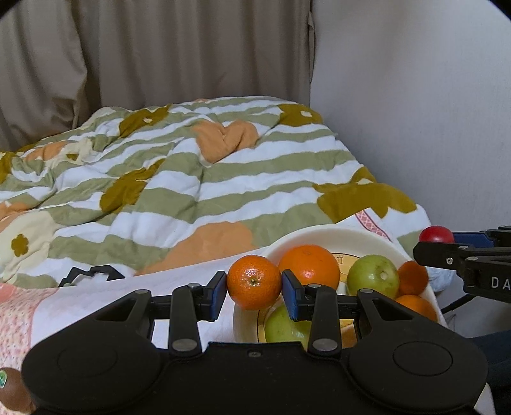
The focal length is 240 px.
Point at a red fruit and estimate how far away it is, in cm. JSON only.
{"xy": [436, 234], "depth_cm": 14.3}
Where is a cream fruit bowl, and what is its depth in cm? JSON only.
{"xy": [323, 232], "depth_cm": 24.0}
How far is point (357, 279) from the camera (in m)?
0.193
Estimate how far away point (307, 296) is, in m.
0.111
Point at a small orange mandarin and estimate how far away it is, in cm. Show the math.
Pixel: (253, 282)
Edges: (254, 255), (254, 310)
Apparent span = 310 − 255 = 55 px
Physical span ≈ 3.4 cm
Distance from the camera = focal length × physical span / apparent span = 240 × 3.4 / 55 = 14.8 cm
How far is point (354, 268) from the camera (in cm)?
20.0
